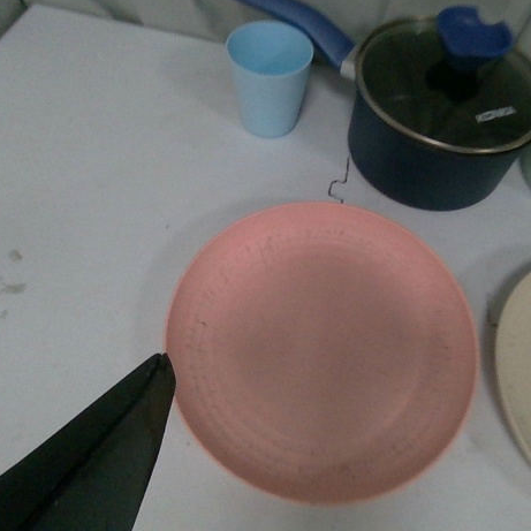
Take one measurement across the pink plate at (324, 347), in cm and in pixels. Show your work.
Physical span ≈ 22.2 cm
Edge pixels: (293, 204), (353, 500)
Span in pixels = √((353 - 293)² + (500 - 204)²) = 302 px
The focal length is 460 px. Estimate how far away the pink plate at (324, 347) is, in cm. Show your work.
Distance from the camera = focal length · physical span / span in pixels = 460 · 22.2 / 302 = 33.8 cm
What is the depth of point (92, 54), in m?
0.493
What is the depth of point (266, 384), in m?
0.332
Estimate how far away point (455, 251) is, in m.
0.414
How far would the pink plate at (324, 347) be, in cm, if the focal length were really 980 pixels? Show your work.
Distance from the camera = focal length · physical span / span in pixels = 980 · 22.2 / 302 = 72.0 cm
